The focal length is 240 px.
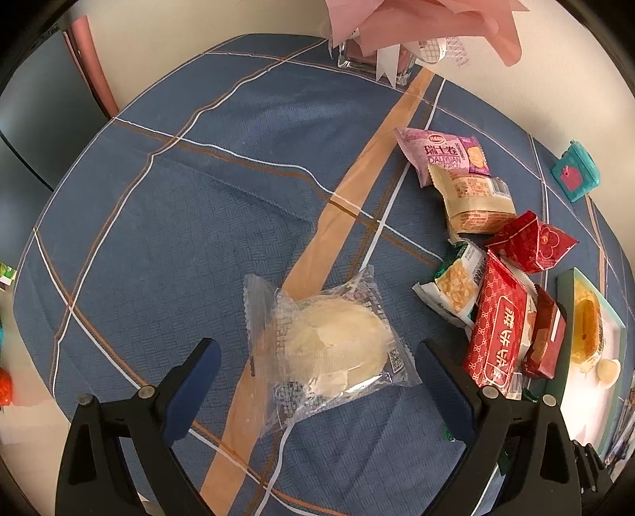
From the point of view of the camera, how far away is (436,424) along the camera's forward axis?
0.134m

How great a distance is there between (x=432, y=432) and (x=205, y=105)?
39.5 centimetres

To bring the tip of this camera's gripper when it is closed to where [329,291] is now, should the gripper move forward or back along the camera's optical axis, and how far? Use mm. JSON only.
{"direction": "forward", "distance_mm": 23}

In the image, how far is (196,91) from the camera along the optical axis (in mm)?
235

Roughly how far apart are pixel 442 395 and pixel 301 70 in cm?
38.1

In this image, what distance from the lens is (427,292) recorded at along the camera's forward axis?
146mm

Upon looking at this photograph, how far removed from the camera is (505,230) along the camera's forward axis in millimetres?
149

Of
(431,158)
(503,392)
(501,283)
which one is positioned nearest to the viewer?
(503,392)

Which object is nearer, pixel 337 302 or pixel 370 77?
pixel 337 302

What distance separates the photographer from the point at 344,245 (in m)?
0.172

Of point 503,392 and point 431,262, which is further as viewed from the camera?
point 431,262

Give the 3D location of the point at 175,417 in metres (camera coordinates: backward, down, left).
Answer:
(-0.058, 0.046, 0.045)

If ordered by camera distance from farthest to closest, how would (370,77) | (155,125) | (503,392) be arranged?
(370,77) → (155,125) → (503,392)

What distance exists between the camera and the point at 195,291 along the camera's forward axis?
0.155 m

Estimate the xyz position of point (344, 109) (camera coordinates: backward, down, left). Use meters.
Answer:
(-0.223, -0.179, -0.031)

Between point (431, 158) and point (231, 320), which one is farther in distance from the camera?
point (431, 158)

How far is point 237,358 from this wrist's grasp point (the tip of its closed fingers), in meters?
0.055

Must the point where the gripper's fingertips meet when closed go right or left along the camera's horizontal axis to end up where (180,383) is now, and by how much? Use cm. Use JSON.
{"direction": "left", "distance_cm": 4.6}

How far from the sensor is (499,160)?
21.8 centimetres

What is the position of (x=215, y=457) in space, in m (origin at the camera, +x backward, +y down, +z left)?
(-0.120, 0.125, 0.068)

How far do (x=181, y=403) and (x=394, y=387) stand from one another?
5.08 inches

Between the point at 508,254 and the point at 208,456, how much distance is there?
27.2 cm

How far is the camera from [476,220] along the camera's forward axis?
15.5 cm

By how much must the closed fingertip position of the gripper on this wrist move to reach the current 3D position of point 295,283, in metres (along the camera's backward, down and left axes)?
(-0.030, -0.027, 0.013)

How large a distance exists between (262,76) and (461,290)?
343 mm

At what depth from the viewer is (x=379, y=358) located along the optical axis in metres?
0.114

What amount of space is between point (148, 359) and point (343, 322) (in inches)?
5.55
